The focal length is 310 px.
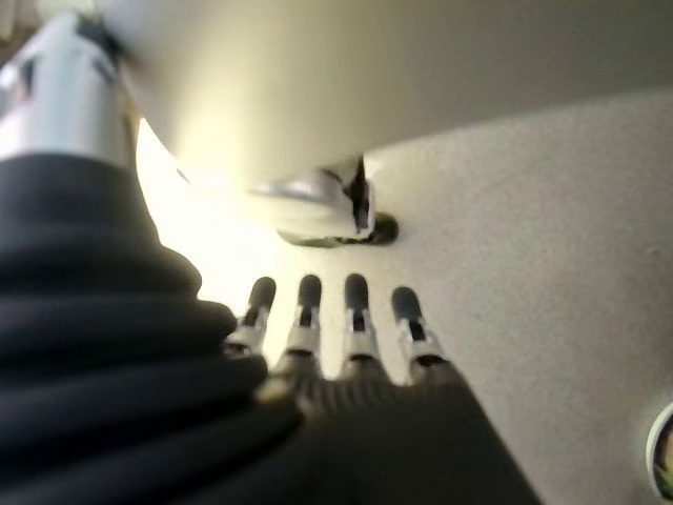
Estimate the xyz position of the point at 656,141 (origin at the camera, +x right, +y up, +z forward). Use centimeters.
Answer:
(55.1, 18.4, 49.0)

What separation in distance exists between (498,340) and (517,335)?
0.031 metres

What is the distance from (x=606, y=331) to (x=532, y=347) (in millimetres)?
117

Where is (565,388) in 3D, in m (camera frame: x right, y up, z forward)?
(0.414, -0.216, 0.513)

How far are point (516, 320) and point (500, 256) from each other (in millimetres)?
107

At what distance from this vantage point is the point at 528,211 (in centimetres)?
50.1

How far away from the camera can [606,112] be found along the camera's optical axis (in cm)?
49.1

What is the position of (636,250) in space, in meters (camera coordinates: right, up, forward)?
(0.515, 0.009, 0.494)

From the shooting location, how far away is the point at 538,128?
0.498 m

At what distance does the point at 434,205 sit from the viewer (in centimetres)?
50.5

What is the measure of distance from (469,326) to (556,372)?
6.40 inches

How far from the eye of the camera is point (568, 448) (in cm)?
52.7

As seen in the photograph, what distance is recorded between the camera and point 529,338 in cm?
50.6

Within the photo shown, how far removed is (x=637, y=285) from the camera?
49.5 centimetres

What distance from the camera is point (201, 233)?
50.4cm

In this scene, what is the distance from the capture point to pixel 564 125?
49.7cm

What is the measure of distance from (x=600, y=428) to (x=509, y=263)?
1.063ft

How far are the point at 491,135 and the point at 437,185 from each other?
0.378 feet
